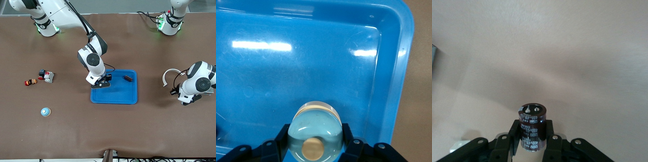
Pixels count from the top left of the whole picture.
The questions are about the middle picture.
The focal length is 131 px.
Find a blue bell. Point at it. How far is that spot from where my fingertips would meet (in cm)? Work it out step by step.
Where the fingertips would meet: at (316, 129), depth ≈ 16.4 cm
Blue bell: at (315, 130), depth ≈ 11.6 cm
Ahead = object depth - fingertip depth = 11.6 - 16.4 = -4.8 cm
Right of the fingertips ≈ 0.2 cm
Down from the fingertips ≈ -1.6 cm
Straight-line distance = √(ahead² + right² + down²) = √((-4.8)² + 0.2² + (-1.6)²) = 5.1 cm
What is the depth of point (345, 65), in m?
0.169
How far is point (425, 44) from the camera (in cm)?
16.1
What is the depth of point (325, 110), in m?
0.131
